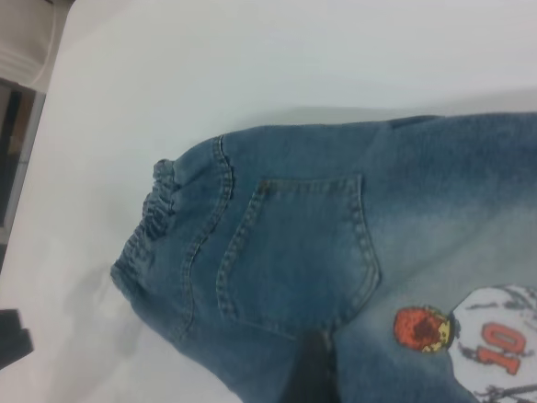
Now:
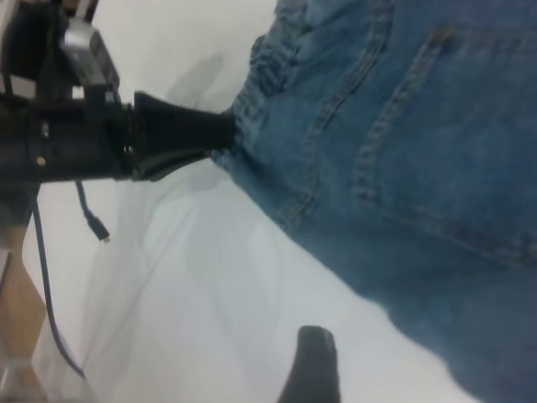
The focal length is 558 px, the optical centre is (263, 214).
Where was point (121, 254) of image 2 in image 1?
[62, 382]
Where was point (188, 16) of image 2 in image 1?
[105, 175]
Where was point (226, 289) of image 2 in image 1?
[147, 398]
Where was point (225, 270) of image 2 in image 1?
[145, 382]
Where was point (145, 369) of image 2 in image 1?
out of view
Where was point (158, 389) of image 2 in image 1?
out of view
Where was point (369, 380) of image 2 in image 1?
out of view
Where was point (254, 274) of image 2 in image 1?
[166, 382]
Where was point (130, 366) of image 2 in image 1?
out of view
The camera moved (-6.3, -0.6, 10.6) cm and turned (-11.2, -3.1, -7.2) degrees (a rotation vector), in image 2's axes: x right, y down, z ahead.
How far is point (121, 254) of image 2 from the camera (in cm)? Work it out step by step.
Same point in image 1: (62, 382)
Lens distortion: small
Without the rotation = (62, 382) rotated by (11.2, 3.1, 7.2) degrees = (90, 244)
Disparity in x = 90 − 121 = -31 px
Pixels from centre = 90 − 263 = -173 px
Depth = (focal length × move right − pixels from centre × move ahead) / disparity = (558 × (-6.3) − (-173) × 10.6) / (-31) = (-3515.4 − (-1833.8)) / (-31) = -1681.6 / (-31) = 54.2 cm
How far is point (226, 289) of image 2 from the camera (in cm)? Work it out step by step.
Same point in image 1: (147, 398)
Lens distortion: small
Without the rotation = (147, 398) rotated by (11.2, 3.1, 7.2) degrees = (168, 269)
Disparity in x = 168 − 226 = -58 px
Pixels from centre = 168 − 263 = -95 px
Depth = (focal length × move right − pixels from centre × move ahead) / disparity = (558 × (-6.3) − (-95) × 10.6) / (-58) = (-3515.4 − (-1007)) / (-58) = -2508.4 / (-58) = 43.2 cm
